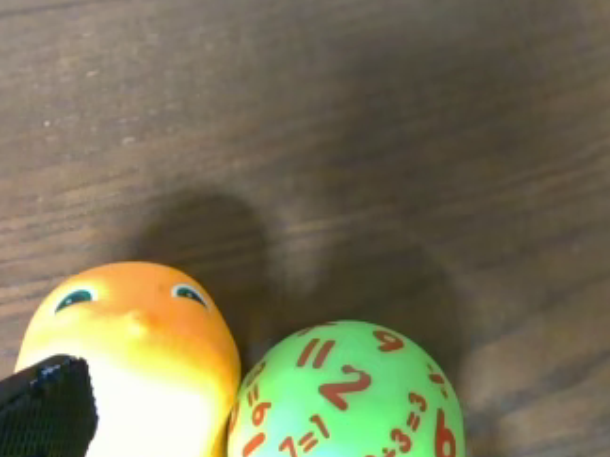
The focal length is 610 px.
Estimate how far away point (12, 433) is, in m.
0.077
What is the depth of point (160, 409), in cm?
15.3
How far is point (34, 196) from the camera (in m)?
0.227
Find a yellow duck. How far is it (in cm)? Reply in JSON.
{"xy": [130, 316], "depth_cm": 15.6}
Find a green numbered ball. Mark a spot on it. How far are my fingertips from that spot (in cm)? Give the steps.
Where the fingertips would meet: pixel (373, 413), depth ≈ 9.5 cm
Green numbered ball: pixel (345, 446), depth ≈ 14.4 cm
Forward = object depth - fingertip depth = 14.4 - 9.5 = 4.9 cm
Right of the fingertips ≈ -0.7 cm
Down from the fingertips ≈ 2.6 cm
Total distance = sqrt(forward^2 + right^2 + down^2) = sqrt(4.9^2 + (-0.7)^2 + 2.6^2) = 5.6 cm
